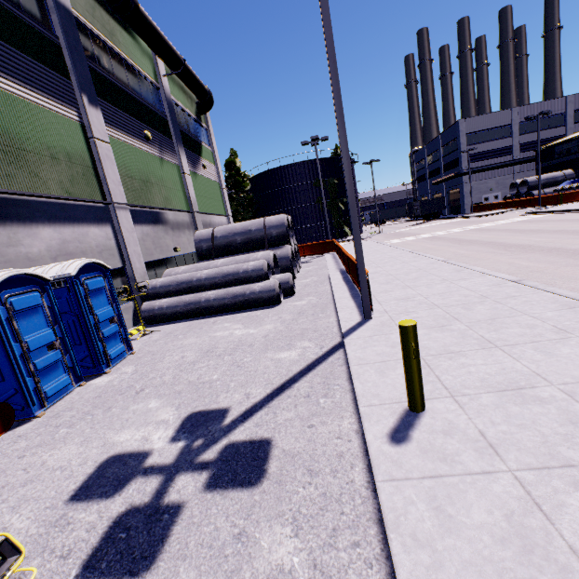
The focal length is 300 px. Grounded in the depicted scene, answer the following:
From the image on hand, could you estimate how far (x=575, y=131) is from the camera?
4743cm

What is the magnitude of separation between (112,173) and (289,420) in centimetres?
1270

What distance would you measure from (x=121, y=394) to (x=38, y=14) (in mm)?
13441

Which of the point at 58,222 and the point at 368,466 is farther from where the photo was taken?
the point at 58,222

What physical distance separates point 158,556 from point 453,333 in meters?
5.68

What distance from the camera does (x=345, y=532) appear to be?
2653mm

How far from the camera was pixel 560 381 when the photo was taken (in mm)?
3888

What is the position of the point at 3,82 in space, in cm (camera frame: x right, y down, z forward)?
(-820, -593, 862)

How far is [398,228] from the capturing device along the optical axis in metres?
48.1

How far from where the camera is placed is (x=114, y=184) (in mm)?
12391

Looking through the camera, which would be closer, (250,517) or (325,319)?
(250,517)

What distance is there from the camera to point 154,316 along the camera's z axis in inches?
477

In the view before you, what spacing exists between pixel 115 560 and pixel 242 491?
1.26 metres

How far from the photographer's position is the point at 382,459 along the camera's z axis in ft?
10.5

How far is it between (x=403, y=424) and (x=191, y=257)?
17.7m

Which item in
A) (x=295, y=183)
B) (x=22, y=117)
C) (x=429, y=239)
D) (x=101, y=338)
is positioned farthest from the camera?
(x=295, y=183)

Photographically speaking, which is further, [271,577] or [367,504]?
[367,504]

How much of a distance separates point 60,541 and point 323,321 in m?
6.66

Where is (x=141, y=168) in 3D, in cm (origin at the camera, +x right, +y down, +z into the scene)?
(-739, -604, 1490)

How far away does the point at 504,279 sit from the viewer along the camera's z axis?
8801 mm

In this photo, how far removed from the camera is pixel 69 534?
10.5 feet

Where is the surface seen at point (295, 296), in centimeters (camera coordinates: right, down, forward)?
(25, 30, 1256)

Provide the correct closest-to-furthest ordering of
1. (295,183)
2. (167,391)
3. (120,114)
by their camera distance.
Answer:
(167,391) → (120,114) → (295,183)
